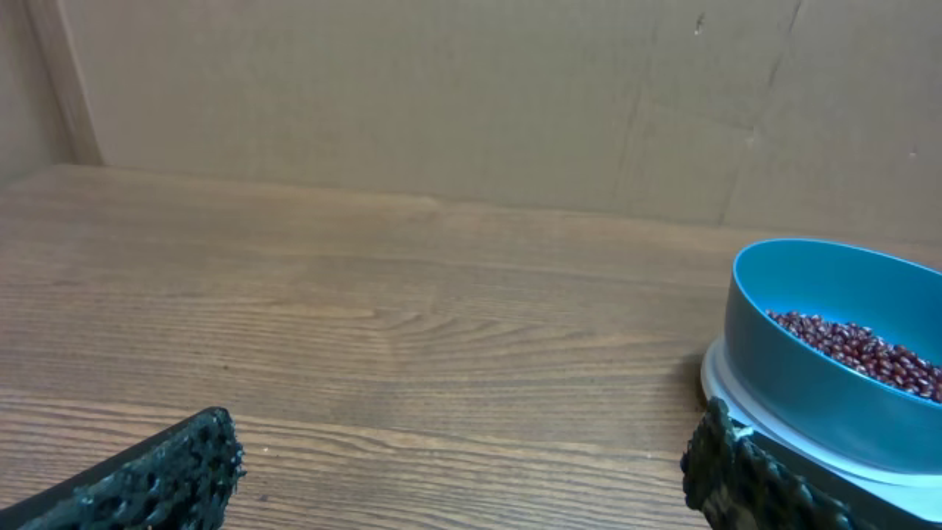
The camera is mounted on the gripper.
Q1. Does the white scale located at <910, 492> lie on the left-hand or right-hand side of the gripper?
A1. Looks like right.

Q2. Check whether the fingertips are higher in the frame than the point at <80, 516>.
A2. Yes.

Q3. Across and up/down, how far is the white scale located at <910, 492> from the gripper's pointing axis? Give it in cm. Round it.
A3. Move 23 cm to the right and 15 cm down.

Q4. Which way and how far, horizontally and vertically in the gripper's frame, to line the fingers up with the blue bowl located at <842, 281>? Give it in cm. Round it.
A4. Aligning the claw with the blue bowl located at <842, 281> in the gripper frame takes 27 cm to the right and 9 cm down.

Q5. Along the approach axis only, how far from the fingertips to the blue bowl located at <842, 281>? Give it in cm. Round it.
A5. 24 cm in the pointing direction.

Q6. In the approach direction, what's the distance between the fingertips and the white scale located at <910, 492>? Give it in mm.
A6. 103 mm more.

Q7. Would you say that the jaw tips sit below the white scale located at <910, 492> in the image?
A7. No.

